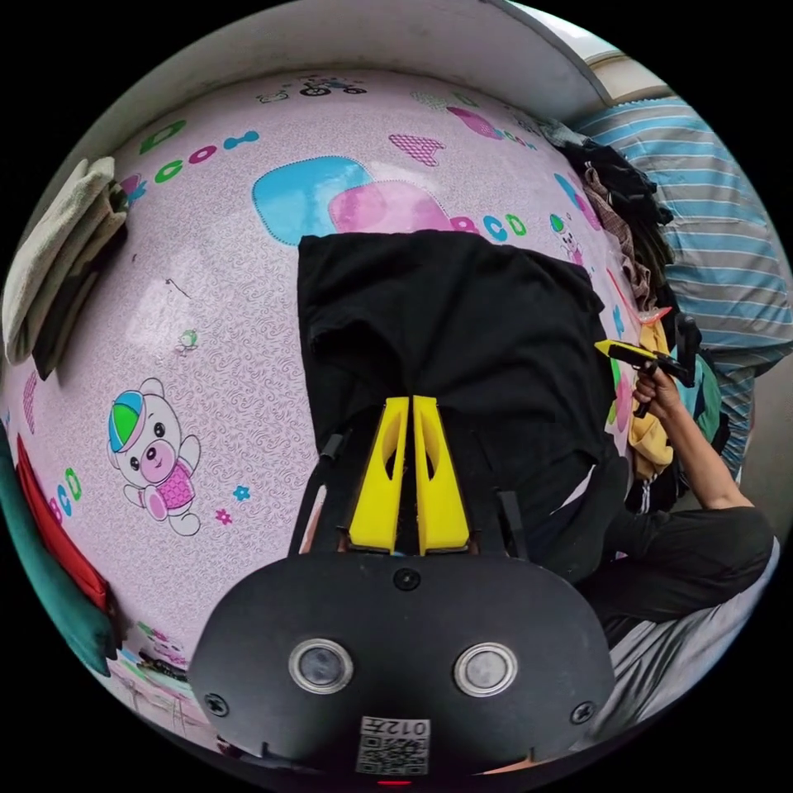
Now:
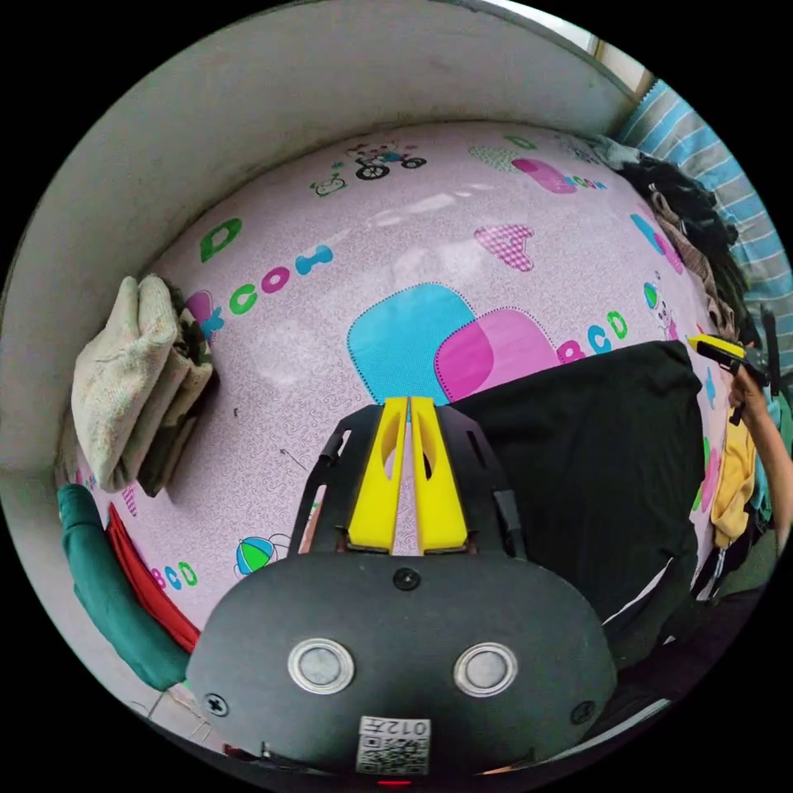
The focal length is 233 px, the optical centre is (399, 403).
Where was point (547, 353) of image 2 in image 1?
[440, 219]
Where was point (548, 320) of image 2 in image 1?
[445, 198]
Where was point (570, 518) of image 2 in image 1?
[470, 367]
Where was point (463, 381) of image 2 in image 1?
[354, 220]
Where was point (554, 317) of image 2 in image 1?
[451, 198]
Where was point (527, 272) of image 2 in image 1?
[431, 166]
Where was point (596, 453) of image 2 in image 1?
[491, 310]
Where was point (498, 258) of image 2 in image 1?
[406, 153]
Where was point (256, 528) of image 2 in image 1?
[127, 379]
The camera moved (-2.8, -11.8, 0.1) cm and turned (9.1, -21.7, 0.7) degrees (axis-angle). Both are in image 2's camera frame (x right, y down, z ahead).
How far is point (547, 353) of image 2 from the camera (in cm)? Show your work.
In image 1: (440, 219)
Lens distortion: too large to triangulate
Depth by eye ≈ 20.2 cm
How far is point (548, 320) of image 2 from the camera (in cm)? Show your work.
In image 1: (445, 198)
Lens distortion: too large to triangulate
Depth by eye ≈ 20.7 cm
